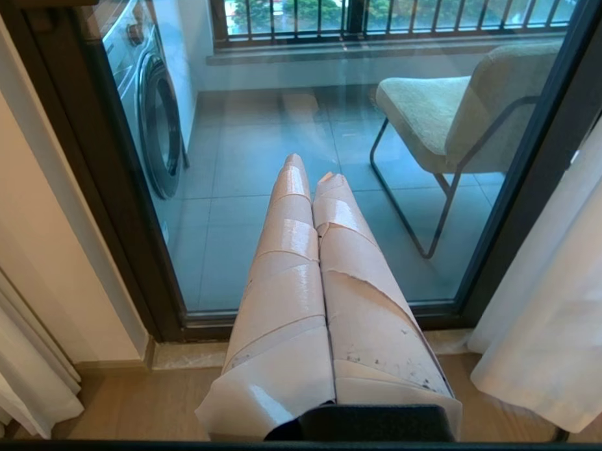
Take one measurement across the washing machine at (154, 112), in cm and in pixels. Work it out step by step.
Actual size ≈ 10.5 cm
Opposite edges: (127, 119), (177, 107)
Size in the image = √((177 − 127)² + (119 − 107)²) = 51 px
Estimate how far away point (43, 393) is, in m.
1.103
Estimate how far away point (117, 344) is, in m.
1.204
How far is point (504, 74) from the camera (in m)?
0.788
